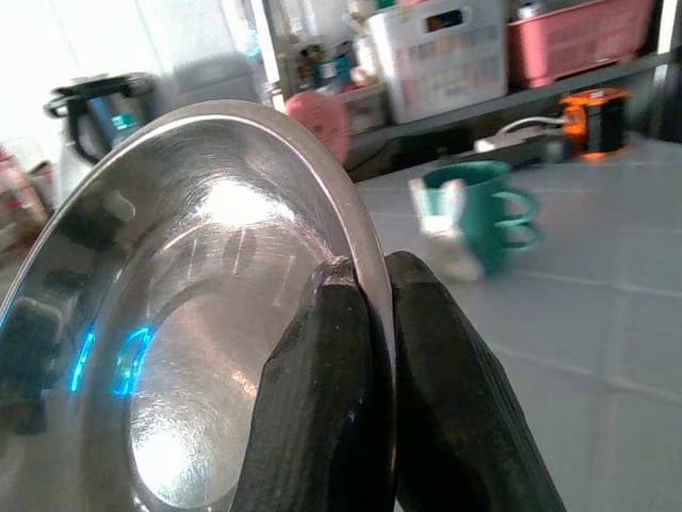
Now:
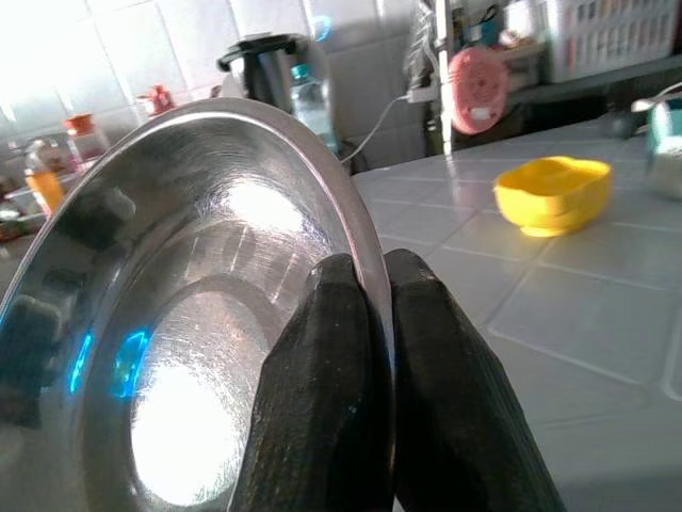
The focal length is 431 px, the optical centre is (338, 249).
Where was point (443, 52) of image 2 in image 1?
[278, 96]
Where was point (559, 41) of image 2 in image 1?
[398, 81]
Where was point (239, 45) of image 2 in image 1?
[60, 91]
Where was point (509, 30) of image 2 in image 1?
[360, 67]
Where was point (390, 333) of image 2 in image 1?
on the gripper
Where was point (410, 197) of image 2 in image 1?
hidden
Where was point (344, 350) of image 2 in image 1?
on the gripper
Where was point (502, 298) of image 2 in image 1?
hidden
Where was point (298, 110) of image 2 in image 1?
hidden
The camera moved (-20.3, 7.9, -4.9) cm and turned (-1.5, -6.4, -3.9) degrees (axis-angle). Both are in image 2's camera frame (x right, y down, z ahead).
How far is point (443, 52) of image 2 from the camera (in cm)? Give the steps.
In image 1: (278, 96)
Lens distortion: small
With the camera's turn undone = (278, 96) rotated by (1.5, 6.4, 3.9) degrees = (337, 82)
Shift in x = 337 - 443 = -106 px
Pixels from centre = 337 - 338 = -1 px
Depth = (focal length · move right - pixels from centre · move ahead) / shift = (431 · (-20.3) - (-1) · (-4.9)) / (-106) = (-8749.3 - 4.9) / (-106) = -8754.2 / (-106) = 82.6 cm
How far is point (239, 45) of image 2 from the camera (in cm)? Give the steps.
In image 1: (60, 91)
Lens distortion: small
With the camera's turn undone = (60, 91) rotated by (1.5, 6.4, 3.9) degrees = (132, 72)
Shift in x = 132 - 239 = -107 px
Pixels from centre = 132 - 338 = -206 px
Depth = (focal length · move right - pixels from centre · move ahead) / shift = (431 · (-20.3) - (-206) · (-4.9)) / (-107) = (-8749.3 - 1009.4) / (-107) = -9758.7 / (-107) = 91.2 cm
